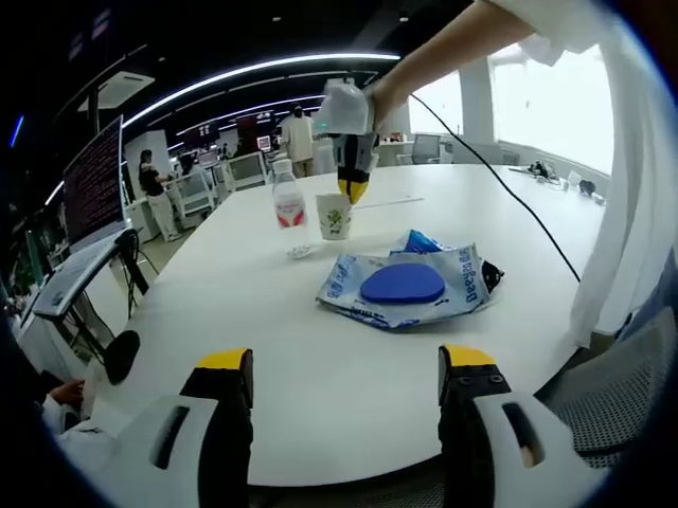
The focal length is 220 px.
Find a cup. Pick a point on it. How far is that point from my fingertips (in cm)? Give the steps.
Where the fingertips would meet: at (341, 337), depth: about 12.4 cm
Cup: at (333, 216), depth: about 38.9 cm
Ahead = object depth - fingertip depth = 38.9 - 12.4 = 26.5 cm
Right of the fingertips: about -2.0 cm
Down from the fingertips: about -11.2 cm
Total distance = sqrt(ahead^2 + right^2 + down^2) = sqrt(26.5^2 + (-2.0)^2 + (-11.2)^2) = 28.8 cm
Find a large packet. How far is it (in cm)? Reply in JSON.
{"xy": [408, 287], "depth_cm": 27.4}
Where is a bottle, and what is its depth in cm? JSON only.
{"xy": [287, 209], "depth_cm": 36.0}
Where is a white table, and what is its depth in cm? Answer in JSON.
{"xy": [351, 360], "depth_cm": 21.7}
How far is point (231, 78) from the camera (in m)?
3.378
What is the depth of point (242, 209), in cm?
76.9
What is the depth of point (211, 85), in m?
3.272
